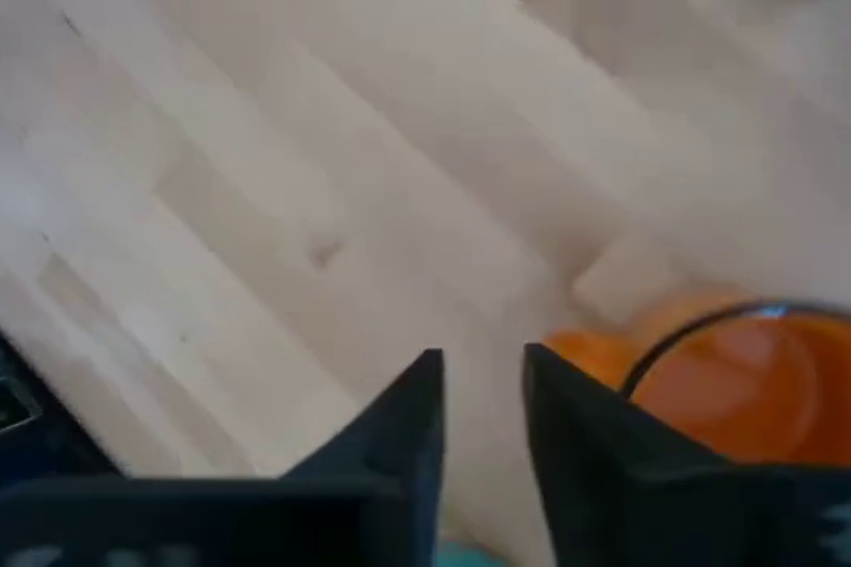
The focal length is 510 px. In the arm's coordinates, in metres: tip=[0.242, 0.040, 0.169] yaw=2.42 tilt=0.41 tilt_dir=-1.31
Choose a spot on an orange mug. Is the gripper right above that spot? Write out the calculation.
Orange mug: pixel (784, 380)
Where the gripper would land: (568, 278)
Gap right in the picture ≈ 0.104 m
Gap up in the picture ≈ -0.044 m
Picture right, in the arm's axes = (cos(yaw), sin(yaw)) = (cos(2.42), sin(2.42)) = (-0.751, 0.661)
Picture up, in the arm's axes = (-sin(yaw), cos(yaw)) = (-0.661, -0.751)
Move = gap right × picture right + gap up × picture up = 0.104 × (-0.751, 0.661) + (-0.044) × (-0.661, -0.751) = (-0.049, 0.102) m
New position = tip + move = (0.242, 0.040) + (-0.049, 0.102) = (0.193, 0.142) m
Length of the move = √((-0.049)² + 0.102²) = 0.113 m
Lined up (within 0.02 m)? 0.113 ≥ 0.02, so no
